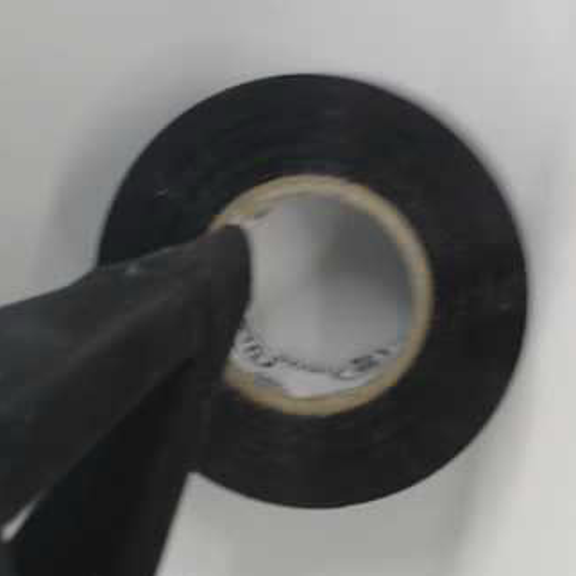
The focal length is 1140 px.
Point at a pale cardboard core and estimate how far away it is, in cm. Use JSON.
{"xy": [337, 321], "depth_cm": 19.0}
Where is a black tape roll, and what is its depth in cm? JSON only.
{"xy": [269, 129], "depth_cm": 17.2}
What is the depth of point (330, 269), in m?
0.189
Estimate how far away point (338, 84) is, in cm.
17.0
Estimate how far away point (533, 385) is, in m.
0.195
